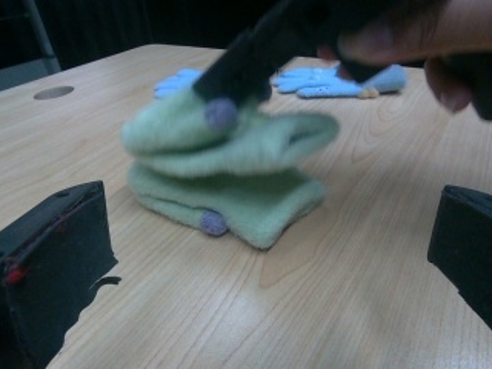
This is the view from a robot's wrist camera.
**What's the range from the camera to the small purple pompom at pixel 220,113? No need to be exact. Reply in plain English.**
Looking through the camera, the small purple pompom at pixel 220,113 is about 16 centimeters away.

**For a 4 centimeters opening, is the small purple pompom at pixel 220,113 narrow enough? Return a boolean.**
True

